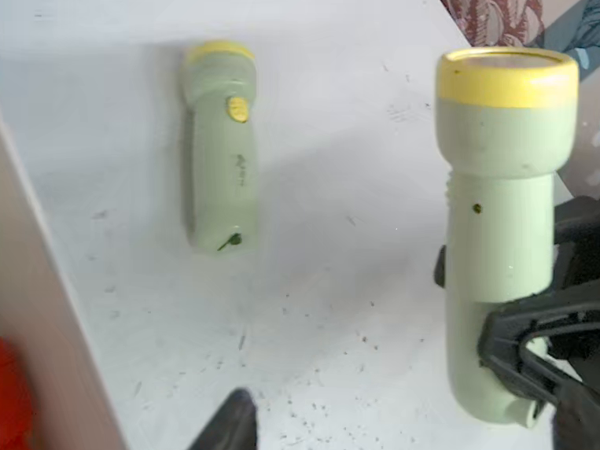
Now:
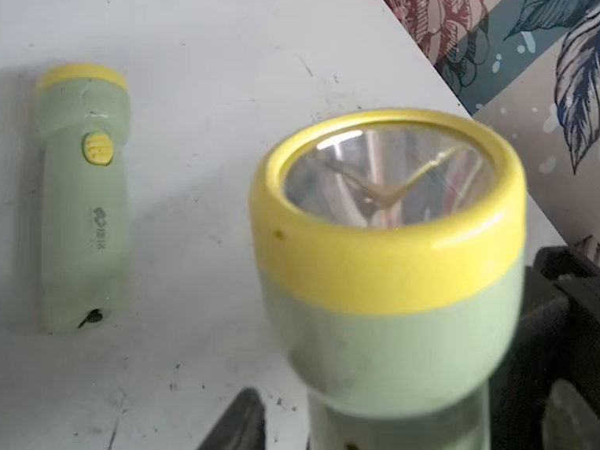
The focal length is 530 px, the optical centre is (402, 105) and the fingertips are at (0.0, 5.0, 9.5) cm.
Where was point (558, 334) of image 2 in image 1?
out of view
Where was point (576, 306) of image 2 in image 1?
out of view
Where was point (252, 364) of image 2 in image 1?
[344, 307]
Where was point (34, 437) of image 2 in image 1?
[189, 328]
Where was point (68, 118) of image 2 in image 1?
[216, 83]
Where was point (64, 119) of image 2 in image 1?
[213, 84]
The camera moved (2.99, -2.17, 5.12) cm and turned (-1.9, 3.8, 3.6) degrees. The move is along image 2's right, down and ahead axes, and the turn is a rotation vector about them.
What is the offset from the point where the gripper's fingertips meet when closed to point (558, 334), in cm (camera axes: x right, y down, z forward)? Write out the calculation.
Match in image 1: out of view, so can't triangulate
Estimated depth ≈ 15.7 cm
Right of the camera ≈ 4.6 cm
Down from the camera ≈ 6.4 cm
Offset = (right, down, depth) - fingertips = (4.6, 6.4, 15.7) - (0.0, 5.0, 9.5) = (4.6, 1.4, 6.2) cm
Would closing now pinch that exact spot? no
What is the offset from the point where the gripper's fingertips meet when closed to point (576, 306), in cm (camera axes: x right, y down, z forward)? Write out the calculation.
Match in image 1: out of view, so can't triangulate
Estimated depth ≈ 15.5 cm
Right of the camera ≈ 5.1 cm
Down from the camera ≈ 5.5 cm
Offset = (right, down, depth) - fingertips = (5.1, 5.5, 15.5) - (0.0, 5.0, 9.5) = (5.1, 0.5, 6.0) cm
Would closing now pinch that exact spot? no
